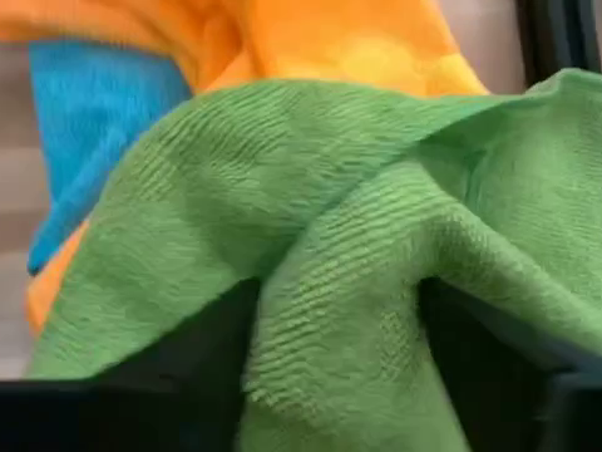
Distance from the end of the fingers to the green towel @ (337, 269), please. 0.022m
